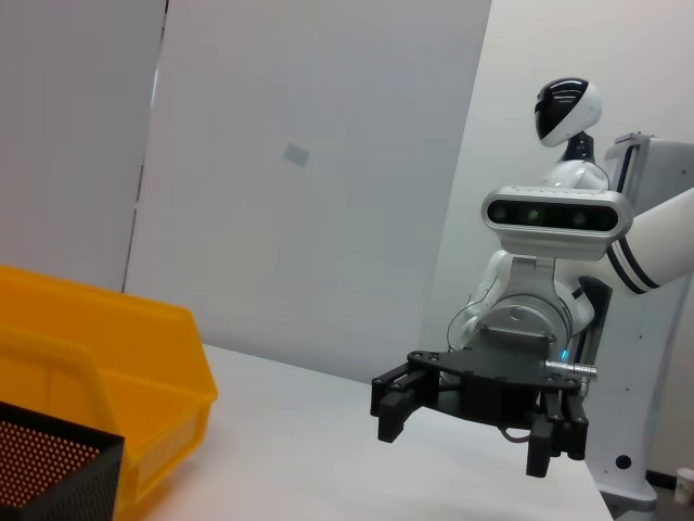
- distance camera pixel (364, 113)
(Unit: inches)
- 32.3in from the camera.
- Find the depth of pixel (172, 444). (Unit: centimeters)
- 44.7cm or so.
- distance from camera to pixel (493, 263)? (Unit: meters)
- That's 2.058m.
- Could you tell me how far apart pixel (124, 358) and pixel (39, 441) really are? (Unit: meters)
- They're about 0.208m apart.
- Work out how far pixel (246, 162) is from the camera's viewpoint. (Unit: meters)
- Approximately 0.845m.
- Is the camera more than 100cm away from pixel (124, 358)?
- No.
